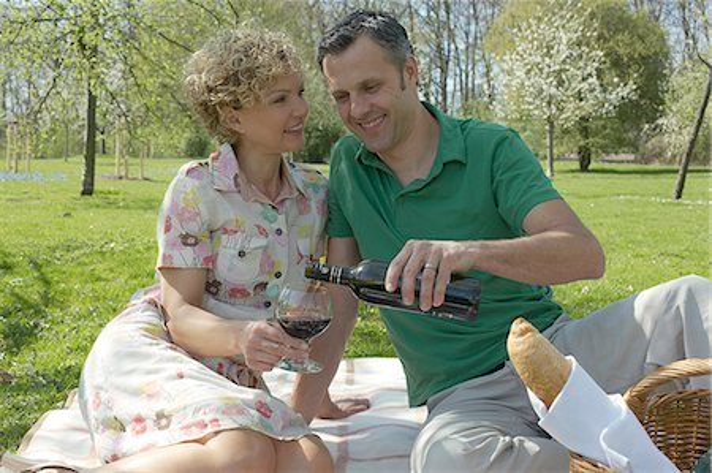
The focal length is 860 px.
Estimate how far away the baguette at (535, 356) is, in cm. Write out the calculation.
Endpoints: (508, 335), (564, 386)
True size ≈ 16.6 cm
Size in pixels = √((564 - 508)² + (386 - 335)²) = 76 px
Depth = focal length · true size / size in pixels = 860 · 16.6 / 76 = 187.8 cm
